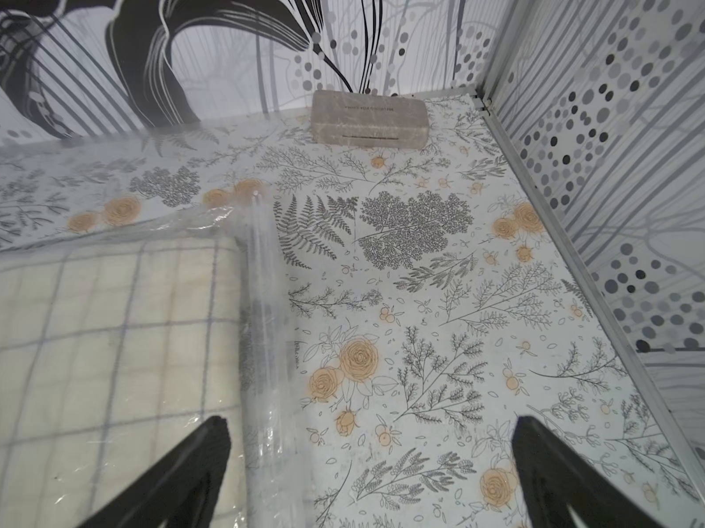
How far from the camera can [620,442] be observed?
10.52 inches

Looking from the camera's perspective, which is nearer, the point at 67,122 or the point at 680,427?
the point at 680,427

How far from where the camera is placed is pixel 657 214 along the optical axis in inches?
11.91

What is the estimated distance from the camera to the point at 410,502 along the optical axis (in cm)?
25.1

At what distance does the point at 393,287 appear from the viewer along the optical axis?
33.2cm

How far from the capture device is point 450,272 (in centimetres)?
34.0

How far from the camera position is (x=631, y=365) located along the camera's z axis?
0.310 metres

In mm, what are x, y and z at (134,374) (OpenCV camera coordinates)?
(-172, 82, 247)

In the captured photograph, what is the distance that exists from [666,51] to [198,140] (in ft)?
1.769

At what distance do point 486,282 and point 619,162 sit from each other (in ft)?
0.680

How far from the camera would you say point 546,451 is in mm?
75

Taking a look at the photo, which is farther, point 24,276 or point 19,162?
point 19,162

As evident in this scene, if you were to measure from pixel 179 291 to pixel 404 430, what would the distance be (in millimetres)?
237

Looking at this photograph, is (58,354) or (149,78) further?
(149,78)

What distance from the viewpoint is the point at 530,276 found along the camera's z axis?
0.338 meters

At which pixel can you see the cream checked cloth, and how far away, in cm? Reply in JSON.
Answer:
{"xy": [89, 320], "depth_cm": 26.1}

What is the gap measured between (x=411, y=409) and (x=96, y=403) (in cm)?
25.6

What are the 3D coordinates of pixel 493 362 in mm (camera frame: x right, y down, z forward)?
(147, 96, 298)
